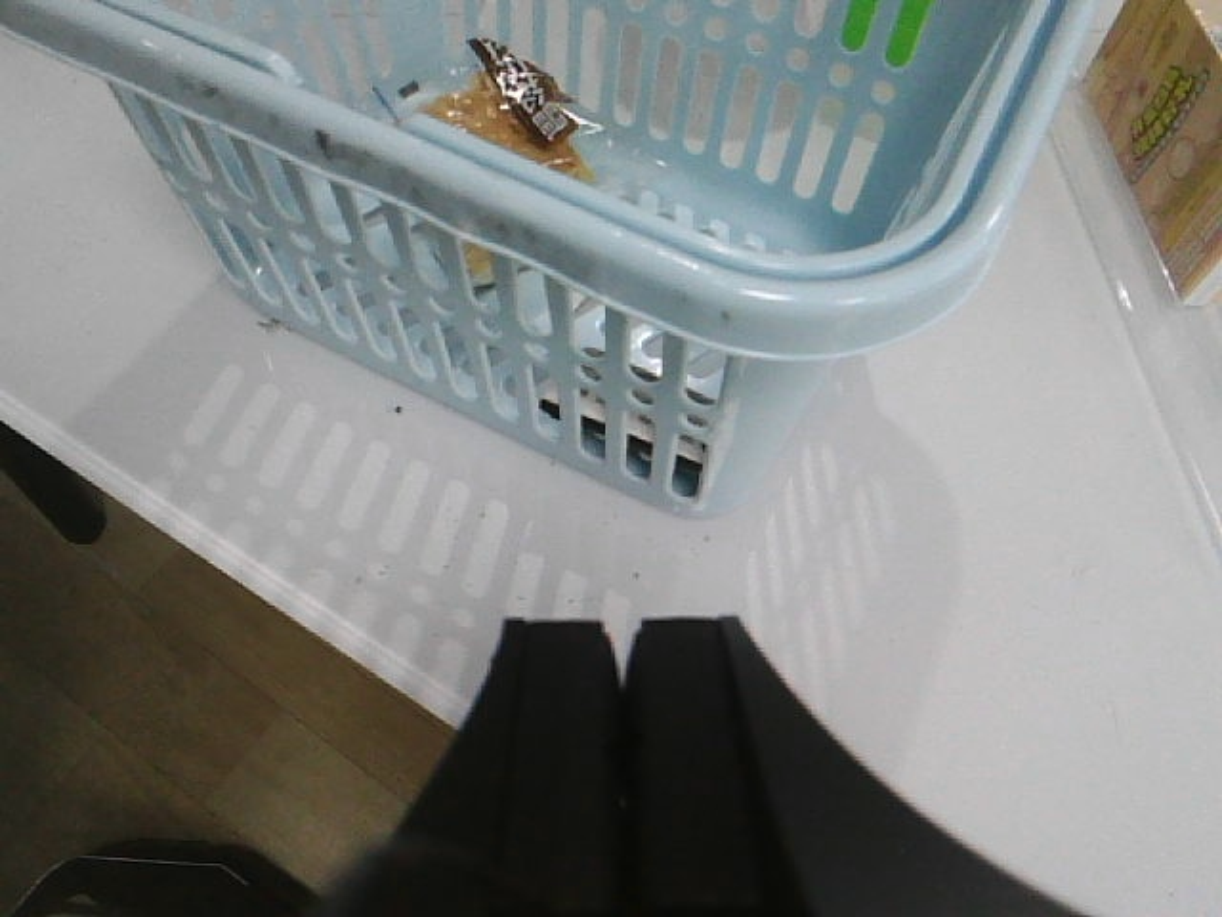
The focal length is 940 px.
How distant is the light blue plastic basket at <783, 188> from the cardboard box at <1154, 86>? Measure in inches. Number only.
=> 7.5
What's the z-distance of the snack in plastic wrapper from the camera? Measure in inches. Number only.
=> 16.2
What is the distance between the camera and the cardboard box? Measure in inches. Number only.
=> 18.0
